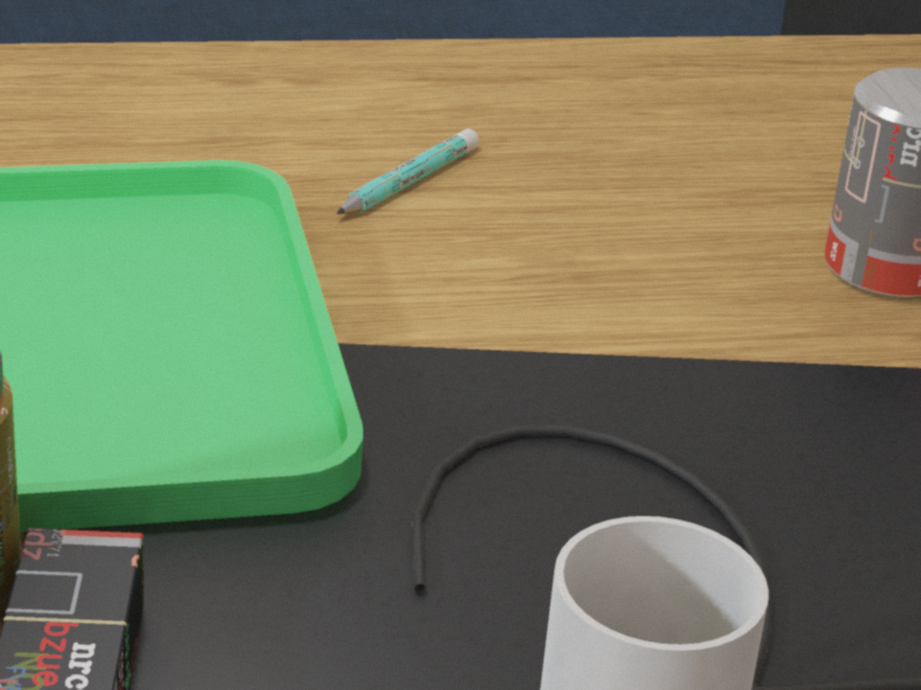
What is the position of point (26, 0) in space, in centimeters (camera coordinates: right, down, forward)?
(-67.2, -53.4, 320.3)

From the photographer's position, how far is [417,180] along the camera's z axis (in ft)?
4.009

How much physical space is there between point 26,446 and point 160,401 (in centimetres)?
7.2

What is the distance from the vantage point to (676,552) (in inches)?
30.57

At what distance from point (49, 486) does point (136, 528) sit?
0.043m

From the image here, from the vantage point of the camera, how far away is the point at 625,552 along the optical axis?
0.777 meters

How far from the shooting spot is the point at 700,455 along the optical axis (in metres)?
1.000

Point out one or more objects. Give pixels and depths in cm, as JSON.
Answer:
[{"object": "marker", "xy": [410, 172], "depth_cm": 121.2}]

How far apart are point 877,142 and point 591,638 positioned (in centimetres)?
47.3

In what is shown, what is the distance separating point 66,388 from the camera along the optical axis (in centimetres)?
100.5

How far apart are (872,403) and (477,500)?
22.6 centimetres

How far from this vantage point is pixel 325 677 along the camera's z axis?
0.845 metres

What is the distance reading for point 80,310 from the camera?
1067 mm

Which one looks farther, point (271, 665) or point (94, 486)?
point (94, 486)

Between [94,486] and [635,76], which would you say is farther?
[635,76]

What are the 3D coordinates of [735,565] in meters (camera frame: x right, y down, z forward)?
(0.101, 0.081, 0.761)

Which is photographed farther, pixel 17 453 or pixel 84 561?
pixel 17 453

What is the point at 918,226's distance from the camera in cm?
111.8
